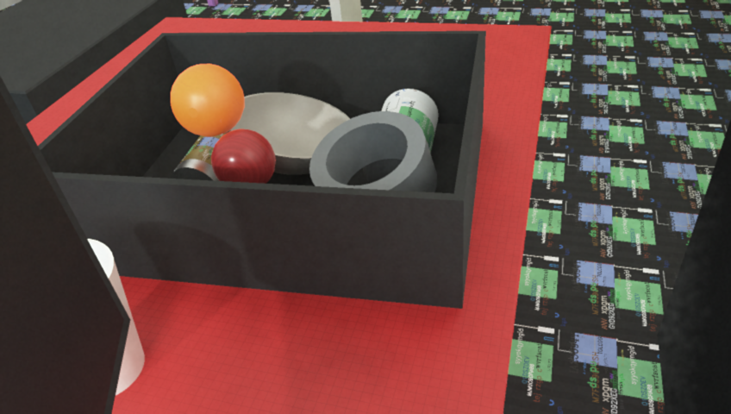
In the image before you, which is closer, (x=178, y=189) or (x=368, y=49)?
(x=178, y=189)

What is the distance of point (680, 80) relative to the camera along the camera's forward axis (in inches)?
83.61

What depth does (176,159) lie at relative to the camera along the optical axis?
0.73m

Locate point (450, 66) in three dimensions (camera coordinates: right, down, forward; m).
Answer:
(0.098, -0.162, 0.686)

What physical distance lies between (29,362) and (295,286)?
0.27 metres

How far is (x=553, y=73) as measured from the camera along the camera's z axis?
2251 millimetres

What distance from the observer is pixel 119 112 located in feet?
2.17

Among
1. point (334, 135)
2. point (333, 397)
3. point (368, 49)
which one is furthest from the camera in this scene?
point (368, 49)

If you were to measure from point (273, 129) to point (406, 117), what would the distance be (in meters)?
0.23

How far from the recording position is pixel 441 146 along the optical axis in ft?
2.29

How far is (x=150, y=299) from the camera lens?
0.56 metres

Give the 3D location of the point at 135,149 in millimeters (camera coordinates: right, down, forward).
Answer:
(-269, -67, 693)

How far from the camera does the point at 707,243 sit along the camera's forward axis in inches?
39.73

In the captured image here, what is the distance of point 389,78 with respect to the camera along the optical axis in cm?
71.2

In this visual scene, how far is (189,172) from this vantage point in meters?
0.62

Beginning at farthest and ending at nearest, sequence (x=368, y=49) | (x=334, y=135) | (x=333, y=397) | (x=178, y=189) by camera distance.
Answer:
(x=368, y=49), (x=334, y=135), (x=178, y=189), (x=333, y=397)

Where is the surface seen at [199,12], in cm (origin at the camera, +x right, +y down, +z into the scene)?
(-87.4, -102.4, 312.3)

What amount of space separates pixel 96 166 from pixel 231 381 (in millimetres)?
297

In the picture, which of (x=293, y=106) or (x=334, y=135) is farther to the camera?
(x=293, y=106)

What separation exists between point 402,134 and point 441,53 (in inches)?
7.35

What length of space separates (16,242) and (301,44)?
474 millimetres

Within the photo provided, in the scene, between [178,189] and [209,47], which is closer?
[178,189]

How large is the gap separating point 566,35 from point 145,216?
7.689 ft
